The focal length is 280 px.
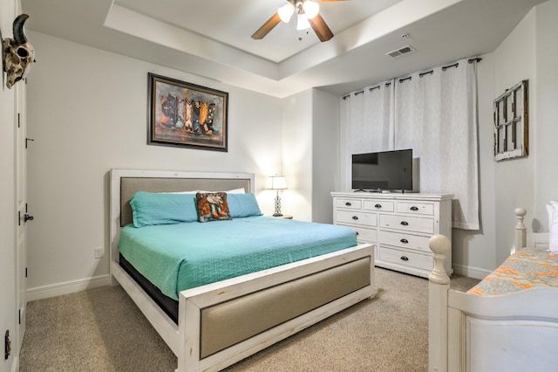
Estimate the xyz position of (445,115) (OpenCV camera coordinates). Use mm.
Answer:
(2057, -869, 3408)

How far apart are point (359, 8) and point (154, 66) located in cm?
240

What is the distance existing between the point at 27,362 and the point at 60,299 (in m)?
1.10

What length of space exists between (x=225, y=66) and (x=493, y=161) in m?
3.33

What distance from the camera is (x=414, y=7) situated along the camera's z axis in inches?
97.7

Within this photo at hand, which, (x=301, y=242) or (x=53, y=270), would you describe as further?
(x=53, y=270)

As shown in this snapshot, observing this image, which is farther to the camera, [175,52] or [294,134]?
[294,134]

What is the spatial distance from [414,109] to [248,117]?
2355 mm

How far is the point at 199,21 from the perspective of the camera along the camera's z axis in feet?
9.64

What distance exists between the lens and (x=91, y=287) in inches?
113

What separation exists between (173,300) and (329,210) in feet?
10.6

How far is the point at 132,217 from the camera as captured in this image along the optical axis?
2916 millimetres

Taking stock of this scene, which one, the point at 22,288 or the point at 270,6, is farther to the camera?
the point at 270,6

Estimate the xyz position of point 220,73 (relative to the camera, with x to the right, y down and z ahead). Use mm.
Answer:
(-781, -1487, 3652)

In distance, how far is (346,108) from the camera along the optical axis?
455cm

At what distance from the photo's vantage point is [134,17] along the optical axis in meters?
2.75

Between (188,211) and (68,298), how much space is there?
1346mm

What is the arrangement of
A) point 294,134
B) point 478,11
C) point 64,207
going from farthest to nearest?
point 294,134 > point 64,207 > point 478,11

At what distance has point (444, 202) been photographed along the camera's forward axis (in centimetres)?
310

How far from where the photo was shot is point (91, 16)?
96.1 inches

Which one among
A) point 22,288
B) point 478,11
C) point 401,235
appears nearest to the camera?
point 22,288

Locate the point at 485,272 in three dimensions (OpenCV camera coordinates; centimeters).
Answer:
(234, 99, 313)

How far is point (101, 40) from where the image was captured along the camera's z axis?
9.23 feet
